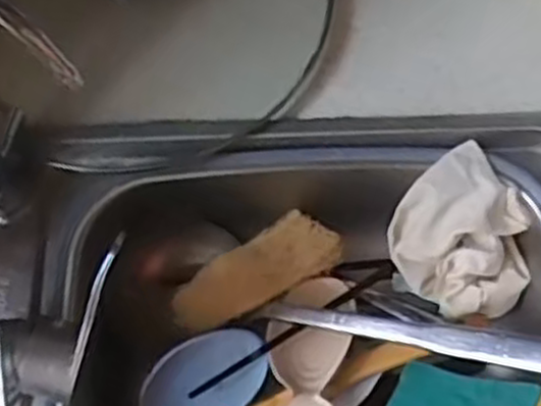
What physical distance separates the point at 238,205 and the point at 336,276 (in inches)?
3.73

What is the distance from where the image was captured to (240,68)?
2.028 ft

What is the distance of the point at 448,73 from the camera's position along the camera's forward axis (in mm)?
587

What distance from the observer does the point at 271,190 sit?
58.6cm

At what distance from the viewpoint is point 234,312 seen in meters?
0.594

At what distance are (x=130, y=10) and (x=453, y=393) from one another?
37.0 centimetres

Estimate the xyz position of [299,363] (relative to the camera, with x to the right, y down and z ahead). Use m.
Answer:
(0.021, 0.119, 0.585)

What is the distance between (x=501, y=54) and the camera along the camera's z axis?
0.595 metres

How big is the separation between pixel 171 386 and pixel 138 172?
6.09 inches

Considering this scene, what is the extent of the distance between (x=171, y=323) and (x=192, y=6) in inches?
9.65

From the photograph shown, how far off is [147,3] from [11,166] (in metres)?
0.165

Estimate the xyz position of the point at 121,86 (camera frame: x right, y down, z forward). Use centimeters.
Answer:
(-11.5, -9.1, 62.2)

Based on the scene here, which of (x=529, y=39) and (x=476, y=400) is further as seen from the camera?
(x=529, y=39)

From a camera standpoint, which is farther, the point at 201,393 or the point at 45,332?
the point at 201,393

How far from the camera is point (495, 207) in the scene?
54.9cm

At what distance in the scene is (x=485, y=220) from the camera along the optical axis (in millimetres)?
547

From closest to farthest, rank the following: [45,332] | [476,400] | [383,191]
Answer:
1. [45,332]
2. [476,400]
3. [383,191]

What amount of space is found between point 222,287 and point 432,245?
15.9cm

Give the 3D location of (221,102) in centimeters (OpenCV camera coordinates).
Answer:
(-3.8, -7.9, 62.5)

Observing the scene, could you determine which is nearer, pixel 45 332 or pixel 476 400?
pixel 45 332

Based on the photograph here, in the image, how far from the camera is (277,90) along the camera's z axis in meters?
0.612

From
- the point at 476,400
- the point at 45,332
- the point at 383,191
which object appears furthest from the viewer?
the point at 383,191

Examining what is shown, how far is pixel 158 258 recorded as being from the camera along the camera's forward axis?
1.979ft
